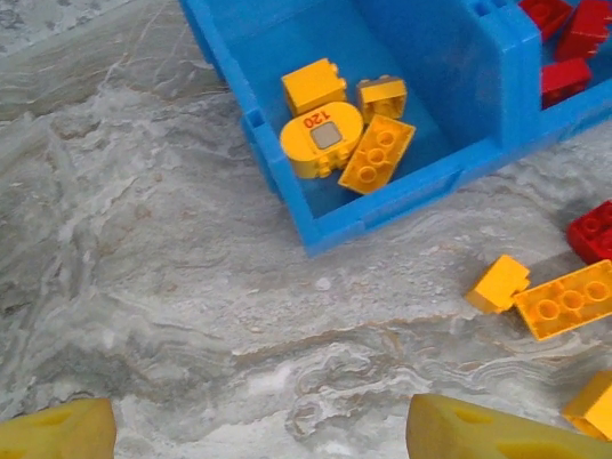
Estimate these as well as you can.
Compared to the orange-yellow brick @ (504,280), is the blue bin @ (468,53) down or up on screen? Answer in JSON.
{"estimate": "up"}

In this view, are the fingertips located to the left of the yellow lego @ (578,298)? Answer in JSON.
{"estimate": true}

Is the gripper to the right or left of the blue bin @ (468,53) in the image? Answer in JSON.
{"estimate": "left"}

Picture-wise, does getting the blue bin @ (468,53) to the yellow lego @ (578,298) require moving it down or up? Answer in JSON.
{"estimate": "down"}

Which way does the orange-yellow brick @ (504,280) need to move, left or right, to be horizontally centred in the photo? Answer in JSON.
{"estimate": "left"}

